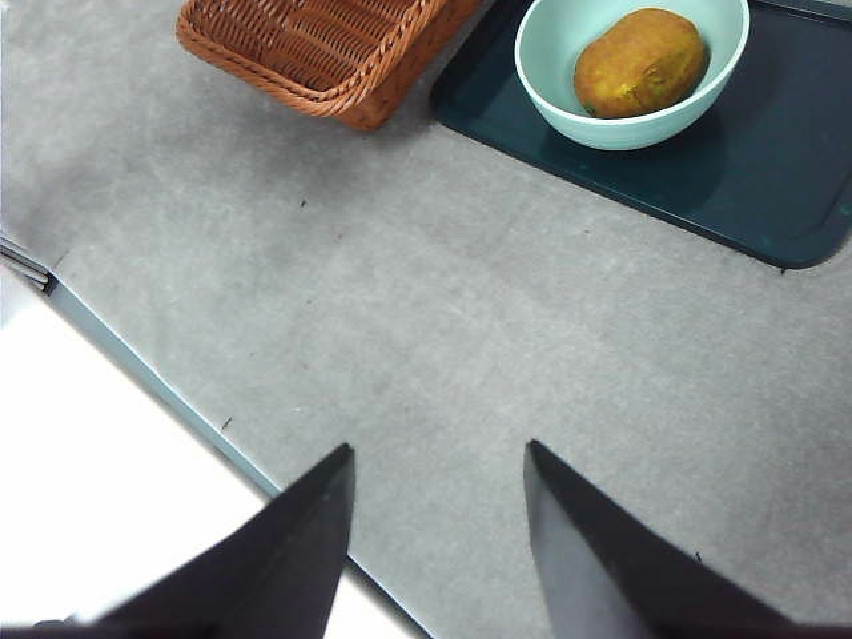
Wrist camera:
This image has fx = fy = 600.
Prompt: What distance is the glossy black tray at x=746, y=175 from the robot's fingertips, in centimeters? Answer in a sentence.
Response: The straight-line distance between the gripper tips and the glossy black tray at x=746, y=175 is 29.0 cm.

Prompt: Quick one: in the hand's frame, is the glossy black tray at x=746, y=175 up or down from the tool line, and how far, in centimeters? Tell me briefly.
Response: Move 2.5 cm up.

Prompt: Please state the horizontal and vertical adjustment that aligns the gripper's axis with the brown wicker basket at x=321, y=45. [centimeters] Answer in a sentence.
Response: Move the gripper 8.8 cm to the left and 9.9 cm up.

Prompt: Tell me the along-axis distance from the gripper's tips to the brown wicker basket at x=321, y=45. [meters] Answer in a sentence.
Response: In the gripper's forward direction, the gap from the tips to the brown wicker basket at x=321, y=45 measures 0.402 m.

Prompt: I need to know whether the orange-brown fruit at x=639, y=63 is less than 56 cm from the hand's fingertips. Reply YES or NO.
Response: YES.

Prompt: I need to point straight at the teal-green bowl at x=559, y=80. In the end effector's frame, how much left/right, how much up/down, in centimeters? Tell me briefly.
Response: Move 7.5 cm to the right and 7.4 cm up.

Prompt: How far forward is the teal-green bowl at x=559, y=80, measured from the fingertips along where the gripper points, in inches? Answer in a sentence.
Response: The approach depth from the fingertips to the teal-green bowl at x=559, y=80 is about 11.5 in.

